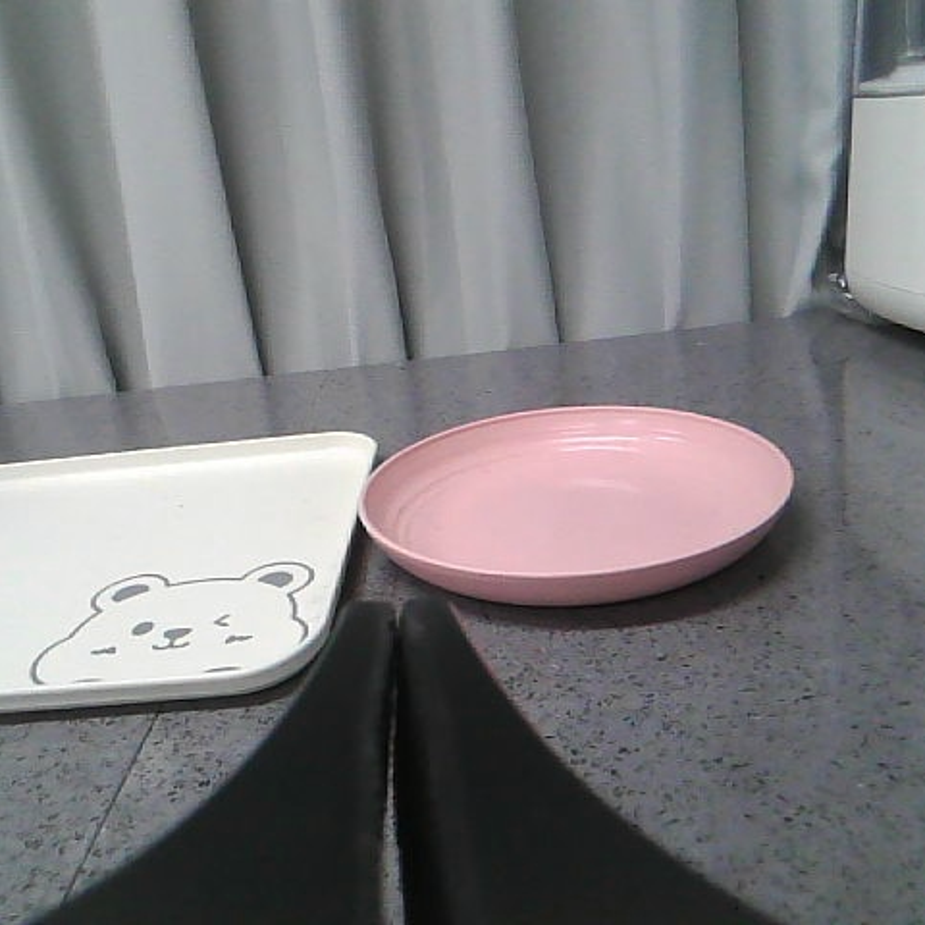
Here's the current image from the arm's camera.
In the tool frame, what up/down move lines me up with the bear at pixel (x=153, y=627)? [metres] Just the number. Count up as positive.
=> -0.157
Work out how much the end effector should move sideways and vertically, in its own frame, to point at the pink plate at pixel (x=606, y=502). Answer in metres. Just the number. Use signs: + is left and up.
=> (-0.106, -0.130)
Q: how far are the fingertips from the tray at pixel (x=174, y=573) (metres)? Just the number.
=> 0.361
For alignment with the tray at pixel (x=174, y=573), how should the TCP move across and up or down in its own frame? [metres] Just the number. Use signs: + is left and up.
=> (0.105, -0.158)
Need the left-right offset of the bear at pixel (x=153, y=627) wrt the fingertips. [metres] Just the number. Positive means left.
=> 0.104
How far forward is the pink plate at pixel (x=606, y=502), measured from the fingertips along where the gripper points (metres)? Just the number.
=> 0.325
